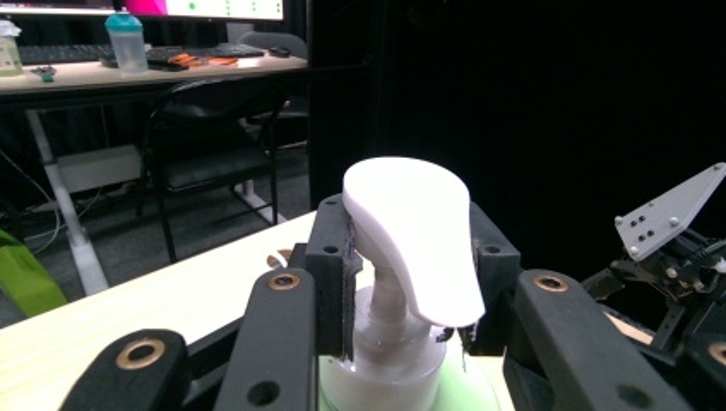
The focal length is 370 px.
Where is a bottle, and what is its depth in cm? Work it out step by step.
Location: (124, 28)
Endpoints: (114, 47), (143, 38)
Size in pixels = sqrt((143 - 114)**2 + (47 - 38)**2) = 30 px
True size ~ 8.2 cm
Distance from the camera = focal length * true size / size in pixels = 370 * 8.2 / 30 = 101.1 cm
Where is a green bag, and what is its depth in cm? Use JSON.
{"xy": [28, 286], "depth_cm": 109.0}
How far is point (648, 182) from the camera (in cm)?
96.7
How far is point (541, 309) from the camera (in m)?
0.064
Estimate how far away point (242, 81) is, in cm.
105.2
